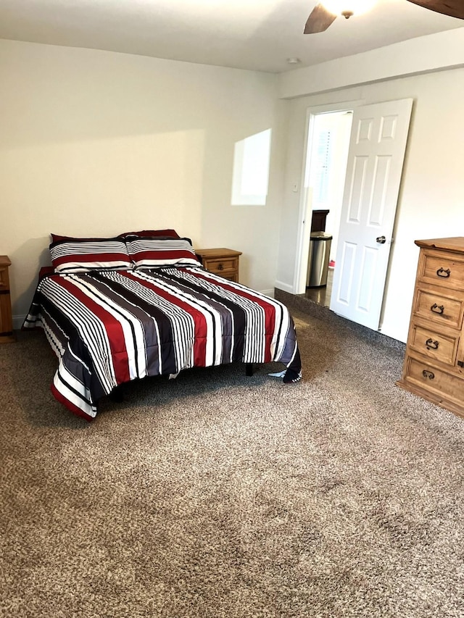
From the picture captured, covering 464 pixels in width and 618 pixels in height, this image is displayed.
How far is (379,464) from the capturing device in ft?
8.61

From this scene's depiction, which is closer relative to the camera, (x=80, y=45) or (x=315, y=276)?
(x=80, y=45)

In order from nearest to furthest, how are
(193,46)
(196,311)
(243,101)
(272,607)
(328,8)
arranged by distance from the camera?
(272,607) < (328,8) < (196,311) < (193,46) < (243,101)

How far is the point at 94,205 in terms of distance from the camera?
459 cm

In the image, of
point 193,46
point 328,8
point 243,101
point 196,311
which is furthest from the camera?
point 243,101

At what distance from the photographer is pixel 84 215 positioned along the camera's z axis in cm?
457

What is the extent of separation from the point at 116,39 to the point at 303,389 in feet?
10.2

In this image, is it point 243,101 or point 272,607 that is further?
point 243,101

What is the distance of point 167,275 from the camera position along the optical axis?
4215 millimetres

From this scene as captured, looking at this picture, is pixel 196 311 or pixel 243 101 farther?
pixel 243 101

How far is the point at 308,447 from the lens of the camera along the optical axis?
2766 mm

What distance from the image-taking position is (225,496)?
233 cm

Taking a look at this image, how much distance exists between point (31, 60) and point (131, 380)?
2.91 m

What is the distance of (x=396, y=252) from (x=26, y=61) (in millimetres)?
3479

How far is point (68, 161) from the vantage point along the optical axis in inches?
173

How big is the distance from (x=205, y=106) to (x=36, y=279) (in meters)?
2.36

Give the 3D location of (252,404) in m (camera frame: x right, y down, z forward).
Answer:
(0.14, 0.63, 3.24)

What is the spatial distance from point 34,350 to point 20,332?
0.52m

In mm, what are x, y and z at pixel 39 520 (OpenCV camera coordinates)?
(-831, 914, 2117)

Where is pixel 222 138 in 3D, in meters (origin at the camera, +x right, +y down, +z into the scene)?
(-0.09, -1.77, 5.06)

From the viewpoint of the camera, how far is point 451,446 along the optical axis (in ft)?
9.23

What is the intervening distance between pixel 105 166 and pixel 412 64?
8.97ft

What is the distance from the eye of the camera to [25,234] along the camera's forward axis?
434cm
